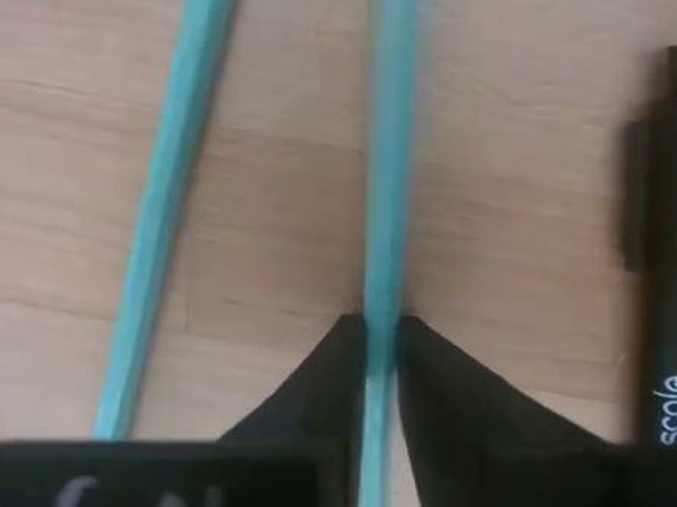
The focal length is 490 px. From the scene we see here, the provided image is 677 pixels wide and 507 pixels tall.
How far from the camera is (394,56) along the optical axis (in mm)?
86

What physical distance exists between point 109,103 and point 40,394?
0.228 feet

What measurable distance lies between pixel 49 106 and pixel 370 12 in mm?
61

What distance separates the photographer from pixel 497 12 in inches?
3.29

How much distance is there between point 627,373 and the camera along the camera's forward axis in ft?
0.359

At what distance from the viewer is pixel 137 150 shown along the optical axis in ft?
0.302

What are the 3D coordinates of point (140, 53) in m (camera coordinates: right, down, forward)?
(-0.035, -0.035, 0.086)

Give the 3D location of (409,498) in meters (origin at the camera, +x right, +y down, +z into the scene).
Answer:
(0.018, 0.061, 0.121)

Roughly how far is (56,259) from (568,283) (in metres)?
0.106

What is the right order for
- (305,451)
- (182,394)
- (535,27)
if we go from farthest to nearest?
(182,394) > (535,27) > (305,451)

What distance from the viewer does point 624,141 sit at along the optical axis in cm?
9.1

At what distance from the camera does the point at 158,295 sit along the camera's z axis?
0.336ft

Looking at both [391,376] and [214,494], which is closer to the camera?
[214,494]

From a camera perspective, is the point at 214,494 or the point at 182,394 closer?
the point at 214,494

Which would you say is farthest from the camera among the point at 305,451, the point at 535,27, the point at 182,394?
the point at 182,394

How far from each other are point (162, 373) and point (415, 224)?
6.5 cm

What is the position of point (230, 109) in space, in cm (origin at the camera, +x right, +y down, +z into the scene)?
(-2.0, -2.6, 8.9)

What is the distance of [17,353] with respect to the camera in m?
0.108

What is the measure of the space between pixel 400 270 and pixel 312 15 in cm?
5.1

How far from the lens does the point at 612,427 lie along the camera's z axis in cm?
11.5

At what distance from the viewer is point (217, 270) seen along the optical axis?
0.101 m
